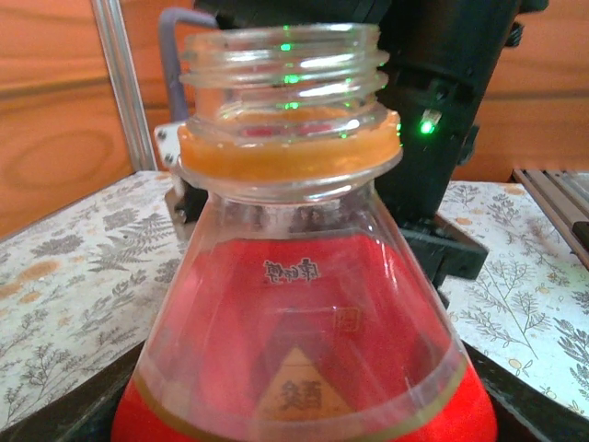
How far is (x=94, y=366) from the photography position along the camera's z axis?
0.279 meters

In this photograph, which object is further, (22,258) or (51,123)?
(51,123)

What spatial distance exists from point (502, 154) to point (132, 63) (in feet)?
2.337

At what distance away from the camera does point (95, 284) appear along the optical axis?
1.257 feet

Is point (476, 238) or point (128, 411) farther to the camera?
point (476, 238)

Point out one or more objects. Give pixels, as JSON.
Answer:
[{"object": "red bottle", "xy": [304, 350]}]

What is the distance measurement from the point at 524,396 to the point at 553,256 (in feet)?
1.280

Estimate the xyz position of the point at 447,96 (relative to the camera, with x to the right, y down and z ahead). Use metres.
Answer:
(0.058, -0.047, 0.137)

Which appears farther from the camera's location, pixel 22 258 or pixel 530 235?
pixel 22 258

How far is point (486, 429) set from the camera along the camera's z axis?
0.061 m

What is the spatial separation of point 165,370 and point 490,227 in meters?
0.457

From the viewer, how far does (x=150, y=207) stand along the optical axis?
565 mm

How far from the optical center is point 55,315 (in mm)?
339

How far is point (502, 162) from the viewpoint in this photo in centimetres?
60.8

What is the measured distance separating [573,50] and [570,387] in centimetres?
50.5

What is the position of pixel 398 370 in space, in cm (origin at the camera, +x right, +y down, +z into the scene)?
(1.7, 2.5, 6.0)

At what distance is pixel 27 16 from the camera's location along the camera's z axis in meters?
0.553

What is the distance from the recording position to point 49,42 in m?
0.588
